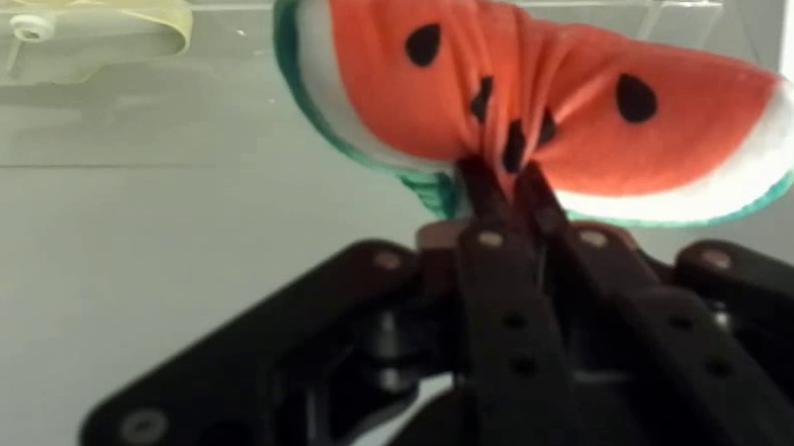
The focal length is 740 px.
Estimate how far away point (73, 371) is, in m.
0.30
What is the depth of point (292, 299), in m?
0.11
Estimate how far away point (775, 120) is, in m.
0.15
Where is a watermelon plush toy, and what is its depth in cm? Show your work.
Pixel: (617, 122)
Endpoints: (277, 64), (791, 180)
Apparent size = sqrt((791 - 277)^2 + (180 - 64)^2) = 527 px
True size ≈ 11.2 cm
Distance from the camera = focal length * true size / apparent size = 740 * 11.2 / 527 = 15.7 cm
